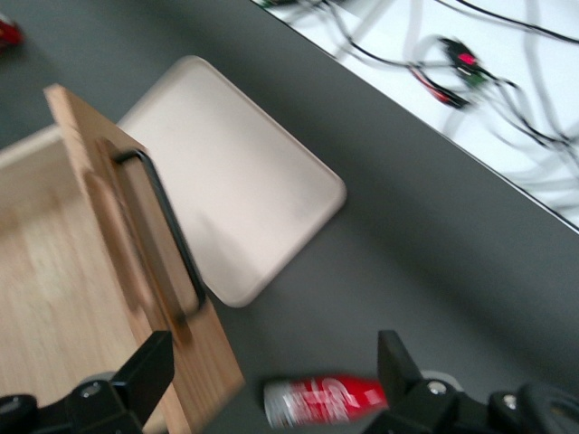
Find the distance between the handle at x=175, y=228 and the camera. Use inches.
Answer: approx. 11.0 inches
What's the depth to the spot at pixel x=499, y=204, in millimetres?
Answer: approx. 524 millimetres
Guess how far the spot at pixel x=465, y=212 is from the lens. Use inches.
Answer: approx. 20.8 inches
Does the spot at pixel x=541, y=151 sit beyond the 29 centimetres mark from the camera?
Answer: yep
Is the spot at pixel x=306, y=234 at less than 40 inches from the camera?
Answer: yep
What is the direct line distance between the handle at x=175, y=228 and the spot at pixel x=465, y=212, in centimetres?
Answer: approx. 43.5 centimetres
